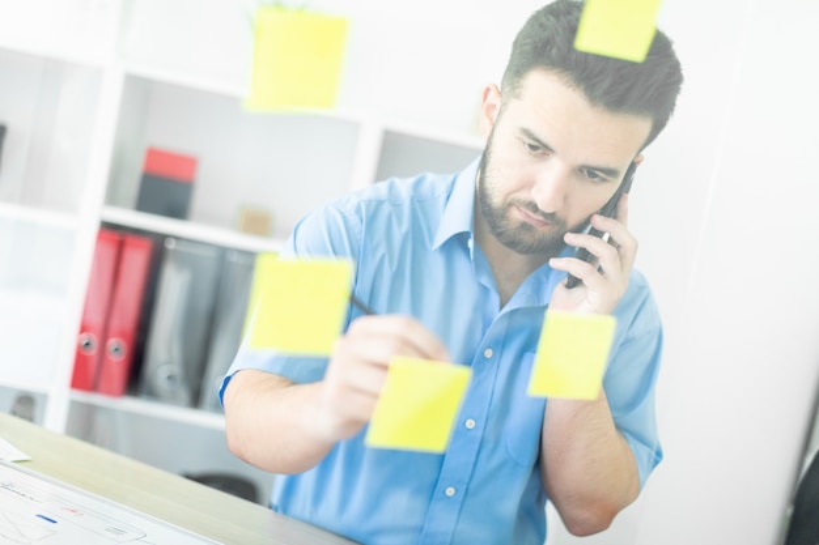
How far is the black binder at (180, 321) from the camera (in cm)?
130.4
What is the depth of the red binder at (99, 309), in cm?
140.0
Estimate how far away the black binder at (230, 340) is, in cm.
128.7
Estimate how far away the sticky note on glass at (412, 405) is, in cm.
70.9
